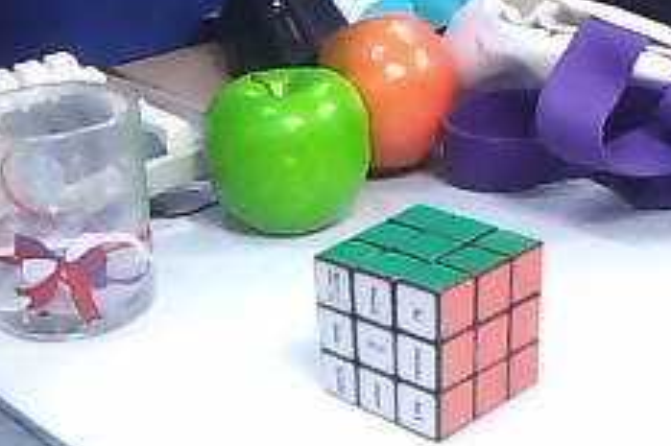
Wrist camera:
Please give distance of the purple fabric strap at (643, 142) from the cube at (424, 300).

20.3 centimetres

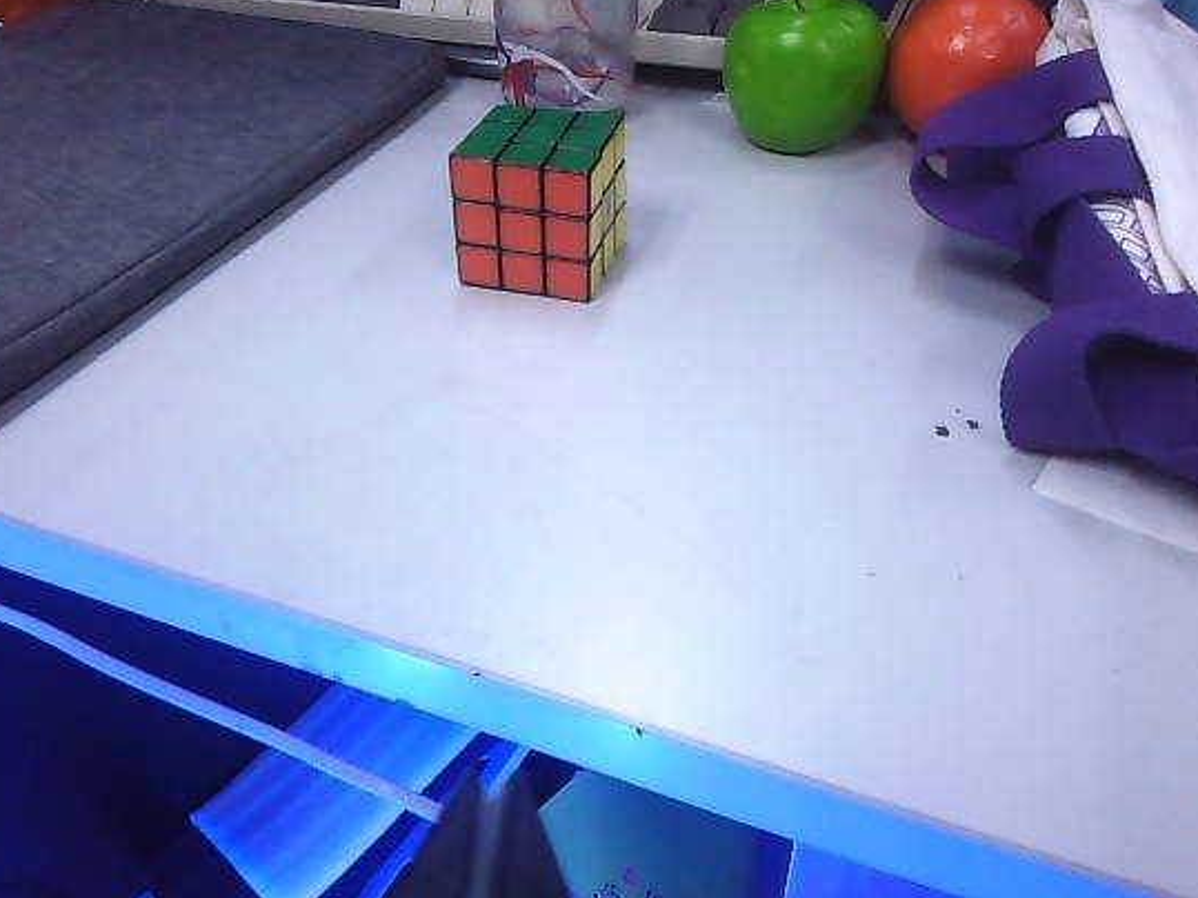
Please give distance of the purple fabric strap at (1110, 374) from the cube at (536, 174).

20.8 centimetres

